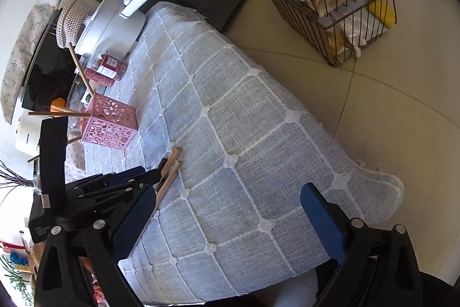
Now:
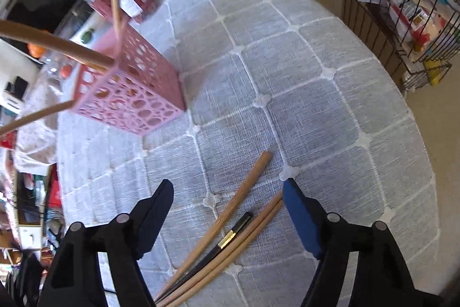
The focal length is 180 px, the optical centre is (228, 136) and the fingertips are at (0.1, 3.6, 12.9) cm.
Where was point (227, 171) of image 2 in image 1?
[151, 154]
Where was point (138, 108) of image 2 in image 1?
[111, 133]
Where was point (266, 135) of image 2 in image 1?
[163, 130]
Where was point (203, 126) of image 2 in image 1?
[143, 134]
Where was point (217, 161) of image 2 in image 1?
[148, 151]
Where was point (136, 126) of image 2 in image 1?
[116, 144]
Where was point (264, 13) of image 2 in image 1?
[169, 53]
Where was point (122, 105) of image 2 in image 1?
[103, 133]
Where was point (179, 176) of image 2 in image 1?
[136, 165]
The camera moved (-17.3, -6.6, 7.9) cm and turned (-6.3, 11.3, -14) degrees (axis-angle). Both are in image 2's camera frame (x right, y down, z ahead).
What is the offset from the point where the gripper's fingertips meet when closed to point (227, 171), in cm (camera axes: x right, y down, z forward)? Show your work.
In image 1: (151, 154)
Lens distortion: too large to triangulate
Depth by eye ≈ 16.0 cm
Right of the camera = (x − centre x) × depth ÷ focal length = (227 − 228) × 16.0 ÷ 180 = -0.1 cm
Down from the camera = (y − centre y) × depth ÷ focal length = (171 − 136) × 16.0 ÷ 180 = 3.1 cm
Offset = (right, down, depth) − fingertips = (-0.1, 3.1, 16.0) − (0.1, 3.6, 12.9) = (-0.2, -0.5, 3.1) cm
Is that point where the fingertips would close? no
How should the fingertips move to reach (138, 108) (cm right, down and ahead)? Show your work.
In image 1: (111, 133)
Lens distortion: too large to triangulate
Depth by eye ≈ 15.3 cm
Right of the camera ≈ -8.5 cm
Down from the camera ≈ -2.6 cm
Offset = (right, down, depth) − fingertips = (-8.5, -2.6, 15.3) − (0.1, 3.6, 12.9) = (-8.6, -6.2, 2.4) cm
Is that point where the fingertips would close? no
